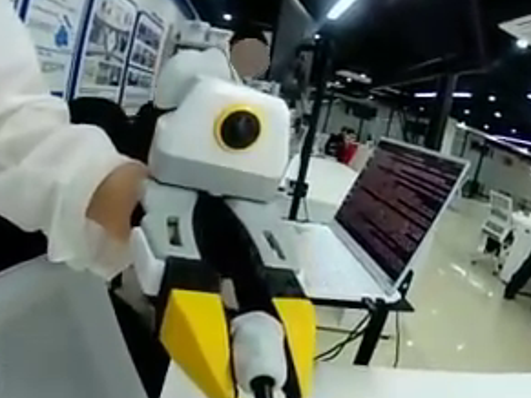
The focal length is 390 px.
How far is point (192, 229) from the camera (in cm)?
18.6
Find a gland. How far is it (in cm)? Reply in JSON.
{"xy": [256, 347], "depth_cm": 13.9}
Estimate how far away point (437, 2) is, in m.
0.43
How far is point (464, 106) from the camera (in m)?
4.87
